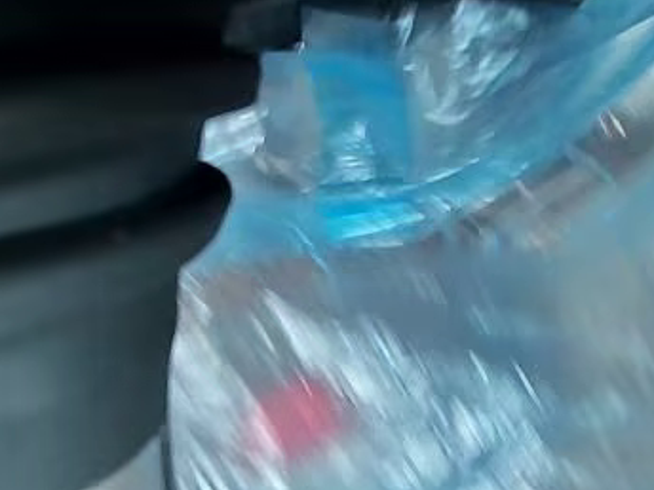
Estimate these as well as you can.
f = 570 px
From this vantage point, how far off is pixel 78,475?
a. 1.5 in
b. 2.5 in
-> b
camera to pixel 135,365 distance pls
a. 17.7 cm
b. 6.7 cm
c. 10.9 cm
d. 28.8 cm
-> b
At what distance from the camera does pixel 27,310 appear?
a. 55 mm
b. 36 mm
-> a
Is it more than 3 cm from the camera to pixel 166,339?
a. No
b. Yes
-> b
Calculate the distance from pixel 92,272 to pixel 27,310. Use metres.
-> 0.008 m
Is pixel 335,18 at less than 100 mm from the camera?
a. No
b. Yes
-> a
